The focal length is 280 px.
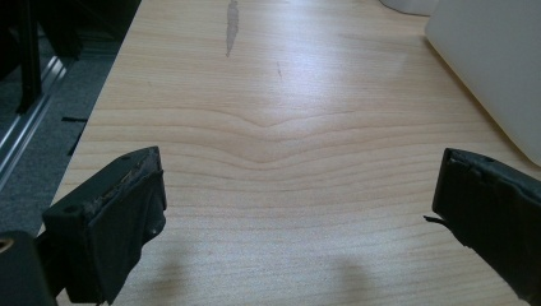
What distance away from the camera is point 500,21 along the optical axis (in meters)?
0.171

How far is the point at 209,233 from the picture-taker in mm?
107

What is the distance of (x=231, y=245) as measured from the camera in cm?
10.6

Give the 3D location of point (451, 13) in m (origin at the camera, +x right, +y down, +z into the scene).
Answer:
(0.138, -0.106, 0.207)

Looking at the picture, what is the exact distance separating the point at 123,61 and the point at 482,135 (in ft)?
0.746

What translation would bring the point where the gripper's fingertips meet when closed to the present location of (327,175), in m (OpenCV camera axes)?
(0.017, 0.004, 0.022)

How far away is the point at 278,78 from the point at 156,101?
3.00 inches

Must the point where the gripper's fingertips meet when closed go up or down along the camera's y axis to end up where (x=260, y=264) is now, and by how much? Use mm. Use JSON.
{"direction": "down", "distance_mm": 35}

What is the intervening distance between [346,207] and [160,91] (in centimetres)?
11.7

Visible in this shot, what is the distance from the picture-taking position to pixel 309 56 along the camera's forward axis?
20.1cm

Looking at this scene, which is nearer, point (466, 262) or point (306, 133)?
point (466, 262)

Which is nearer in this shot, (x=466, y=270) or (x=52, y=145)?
(x=466, y=270)

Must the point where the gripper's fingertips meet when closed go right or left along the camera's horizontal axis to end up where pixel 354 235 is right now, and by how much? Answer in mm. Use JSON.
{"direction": "right", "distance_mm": 25}

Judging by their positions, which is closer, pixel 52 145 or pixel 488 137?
pixel 488 137

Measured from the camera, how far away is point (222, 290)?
0.313 feet

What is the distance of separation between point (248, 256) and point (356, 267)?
4.3 centimetres

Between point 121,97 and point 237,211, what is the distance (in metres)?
0.091

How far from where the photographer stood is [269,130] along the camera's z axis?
14.8 cm

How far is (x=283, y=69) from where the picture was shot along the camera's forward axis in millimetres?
186

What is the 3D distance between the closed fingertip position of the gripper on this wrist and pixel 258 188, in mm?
21

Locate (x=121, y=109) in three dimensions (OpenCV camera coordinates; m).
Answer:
(-0.076, -0.022, 0.142)

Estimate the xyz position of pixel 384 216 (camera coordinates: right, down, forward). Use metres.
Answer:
(0.052, 0.029, 0.124)

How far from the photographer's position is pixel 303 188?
127 mm

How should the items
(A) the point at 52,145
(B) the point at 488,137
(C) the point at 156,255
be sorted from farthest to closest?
(A) the point at 52,145, (B) the point at 488,137, (C) the point at 156,255

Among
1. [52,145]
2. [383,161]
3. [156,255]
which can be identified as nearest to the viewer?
[156,255]

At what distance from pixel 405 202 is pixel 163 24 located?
0.195 meters

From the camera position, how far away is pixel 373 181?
0.136 metres
